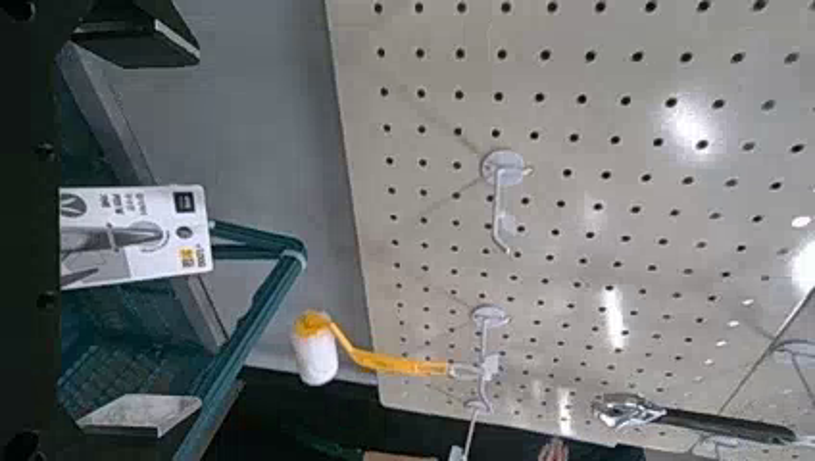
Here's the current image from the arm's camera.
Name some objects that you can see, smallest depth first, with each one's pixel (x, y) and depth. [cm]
white packaged tool: [143, 233], 27.8 cm
white pegboard: [629, 181], 32.0 cm
white pegboard hook: [502, 169], 33.0 cm
yellow paint roller: [316, 337], 39.0 cm
green wire basket: [129, 339], 40.7 cm
white pegboard hook: [491, 315], 43.5 cm

